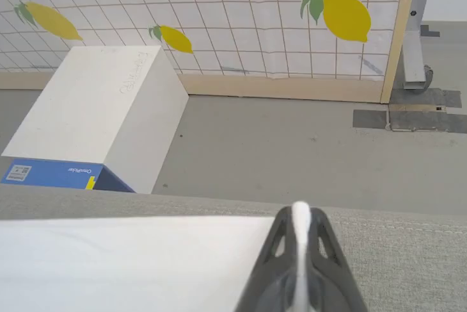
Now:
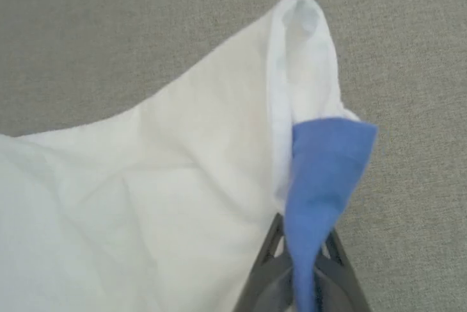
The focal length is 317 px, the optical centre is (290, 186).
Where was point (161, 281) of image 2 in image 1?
out of view
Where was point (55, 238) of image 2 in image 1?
out of view
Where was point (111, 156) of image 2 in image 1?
out of view
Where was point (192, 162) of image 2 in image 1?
out of view
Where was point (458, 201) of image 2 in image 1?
out of view
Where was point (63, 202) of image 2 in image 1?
out of view
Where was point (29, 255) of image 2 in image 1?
out of view
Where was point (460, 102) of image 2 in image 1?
out of view
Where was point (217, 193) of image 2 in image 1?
out of view
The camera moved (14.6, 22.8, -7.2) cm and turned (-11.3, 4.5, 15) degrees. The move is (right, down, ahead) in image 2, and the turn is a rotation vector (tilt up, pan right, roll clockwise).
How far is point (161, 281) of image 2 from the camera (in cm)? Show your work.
Match in image 1: out of view, so can't triangulate
Depth by eye ≈ 16.9 cm
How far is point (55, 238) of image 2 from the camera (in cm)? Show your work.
Match in image 1: out of view, so can't triangulate
Depth by eye ≈ 18.9 cm
